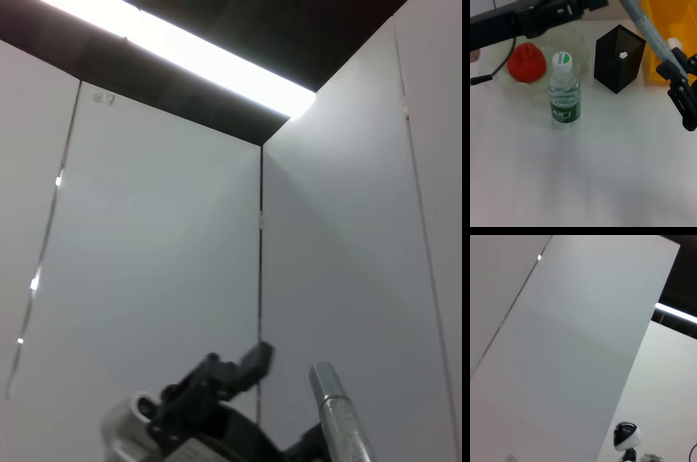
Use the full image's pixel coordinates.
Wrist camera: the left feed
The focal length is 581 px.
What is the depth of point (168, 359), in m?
0.964
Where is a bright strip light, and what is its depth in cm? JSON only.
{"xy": [206, 67], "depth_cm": 286.3}
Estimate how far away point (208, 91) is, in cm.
317.0
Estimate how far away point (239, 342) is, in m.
1.043
